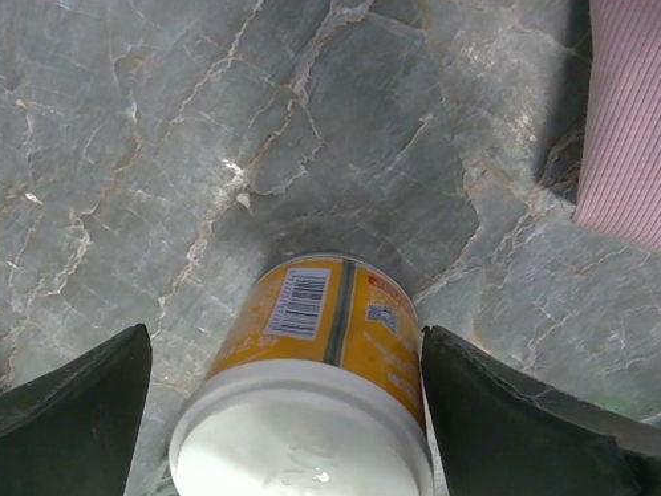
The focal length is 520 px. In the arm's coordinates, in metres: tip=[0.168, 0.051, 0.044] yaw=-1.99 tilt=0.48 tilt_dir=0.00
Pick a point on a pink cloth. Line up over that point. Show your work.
Pink cloth: pixel (649, 155)
Where the gripper would land: (284, 345)
Offset right in the picture ~ 0.083 m
Offset up in the picture ~ 0.057 m
Picture right, in the arm's axes = (cos(yaw), sin(yaw)) = (cos(-1.99), sin(-1.99)) = (-0.407, -0.913)
Picture up, in the arm's axes = (-sin(yaw), cos(yaw)) = (0.913, -0.407)
Move = offset right * picture right + offset up * picture up = 0.083 * (-0.407, -0.913) + 0.057 * (0.913, -0.407) = (0.018, -0.099) m
Target = tip + move = (0.168, 0.051) + (0.018, -0.099) = (0.186, -0.048) m
Distance to move = sqrt(0.018**2 + (-0.099)**2) = 0.101 m
Lined up already (within 0.02 m)? 0.101 >= 0.02, so no
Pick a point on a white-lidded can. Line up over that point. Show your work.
White-lidded can: pixel (300, 458)
Where the gripper would land: (284, 345)
Offset right in the picture ~ 0.011 m
Offset up in the picture ~ -0.007 m
Picture right, in the arm's axes = (cos(yaw), sin(yaw)) = (cos(-1.99), sin(-1.99)) = (-0.407, -0.913)
Picture up, in the arm's axes = (-sin(yaw), cos(yaw)) = (0.913, -0.407)
Move = offset right * picture right + offset up * picture up = 0.011 * (-0.407, -0.913) + (-0.007) * (0.913, -0.407) = (-0.011, -0.007) m
Target = tip + move = (0.168, 0.051) + (-0.011, -0.007) = (0.157, 0.044) m
Distance to move = sqrt((-0.011)**2 + (-0.007)**2) = 0.013 m
Lined up already (within 0.02 m)? 0.013 < 0.02, so yes
